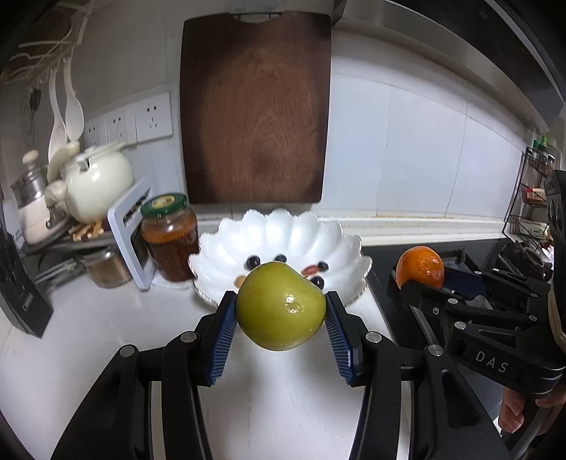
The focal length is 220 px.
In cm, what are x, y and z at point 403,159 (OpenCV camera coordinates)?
(28.1, -18.4, 41.2)

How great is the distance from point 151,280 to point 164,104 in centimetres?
33.9

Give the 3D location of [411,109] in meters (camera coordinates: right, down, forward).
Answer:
(0.284, -0.283, 0.344)

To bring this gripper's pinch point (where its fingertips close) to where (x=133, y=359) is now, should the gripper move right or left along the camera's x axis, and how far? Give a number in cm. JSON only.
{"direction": "left", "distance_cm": 5.1}

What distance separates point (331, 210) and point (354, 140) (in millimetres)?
165

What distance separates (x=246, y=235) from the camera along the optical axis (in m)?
0.43

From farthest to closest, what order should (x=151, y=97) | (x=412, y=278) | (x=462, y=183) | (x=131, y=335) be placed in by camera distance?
(x=462, y=183) → (x=151, y=97) → (x=131, y=335) → (x=412, y=278)

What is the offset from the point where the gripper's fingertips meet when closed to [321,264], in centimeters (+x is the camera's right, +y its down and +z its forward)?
(7.2, 0.7, 24.6)

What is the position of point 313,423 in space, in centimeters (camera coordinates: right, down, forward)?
(3.8, 20.6, 17.9)

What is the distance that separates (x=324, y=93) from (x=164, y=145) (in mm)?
323

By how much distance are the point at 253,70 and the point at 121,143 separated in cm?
26.8

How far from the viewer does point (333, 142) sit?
1.283ft

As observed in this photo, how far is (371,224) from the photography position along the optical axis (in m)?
0.49

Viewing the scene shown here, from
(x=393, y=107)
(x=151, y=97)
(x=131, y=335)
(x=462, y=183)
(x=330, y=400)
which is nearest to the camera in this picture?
(x=330, y=400)

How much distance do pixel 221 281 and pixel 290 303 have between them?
0.28 metres

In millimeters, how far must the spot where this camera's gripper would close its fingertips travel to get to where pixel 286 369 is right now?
171

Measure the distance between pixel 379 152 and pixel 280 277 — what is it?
1.388ft

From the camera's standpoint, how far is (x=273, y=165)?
38.3 cm

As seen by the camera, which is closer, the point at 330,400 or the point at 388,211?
the point at 330,400

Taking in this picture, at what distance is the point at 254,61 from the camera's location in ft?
0.90

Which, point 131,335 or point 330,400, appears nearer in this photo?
point 330,400

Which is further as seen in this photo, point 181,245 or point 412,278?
point 181,245

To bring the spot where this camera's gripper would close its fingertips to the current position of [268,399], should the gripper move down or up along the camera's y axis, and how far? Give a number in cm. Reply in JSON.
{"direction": "down", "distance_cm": 15.3}

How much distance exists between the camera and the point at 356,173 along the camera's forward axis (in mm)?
430

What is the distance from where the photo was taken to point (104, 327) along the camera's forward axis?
0.26 m

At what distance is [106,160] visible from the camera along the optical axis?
26.3cm

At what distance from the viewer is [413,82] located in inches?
12.07
